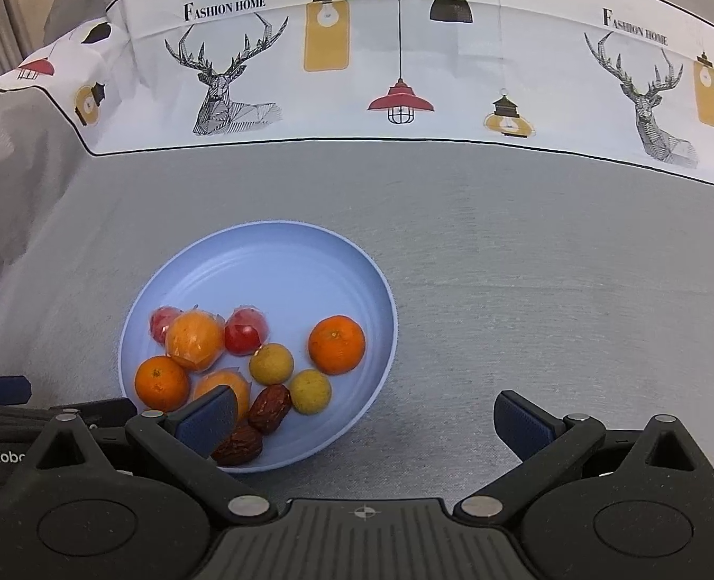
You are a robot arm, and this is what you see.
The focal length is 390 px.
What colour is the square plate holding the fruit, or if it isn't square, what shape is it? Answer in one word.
Round
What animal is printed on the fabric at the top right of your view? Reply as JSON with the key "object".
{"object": "deer"}
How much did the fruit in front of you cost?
I can't tell what the fruit cost from this photo.
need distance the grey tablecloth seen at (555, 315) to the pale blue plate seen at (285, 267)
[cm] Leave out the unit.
21.1
